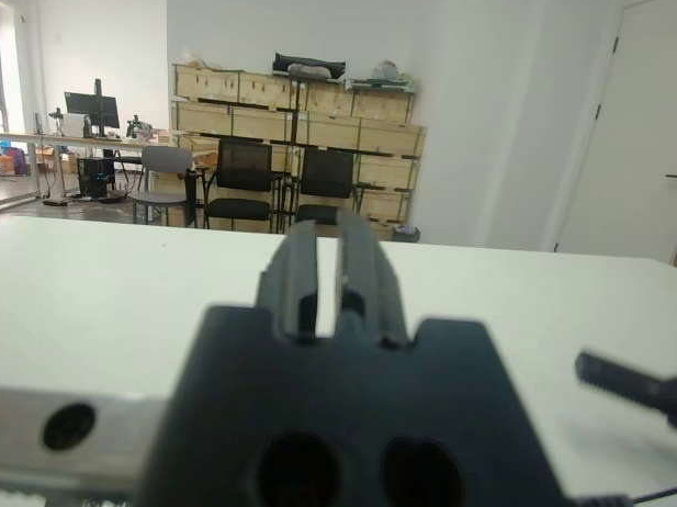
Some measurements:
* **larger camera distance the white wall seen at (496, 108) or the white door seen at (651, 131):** The white wall
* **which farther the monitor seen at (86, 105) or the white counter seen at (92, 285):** The monitor
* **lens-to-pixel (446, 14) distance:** 2.5 m
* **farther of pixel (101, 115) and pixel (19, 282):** Pixel (101, 115)
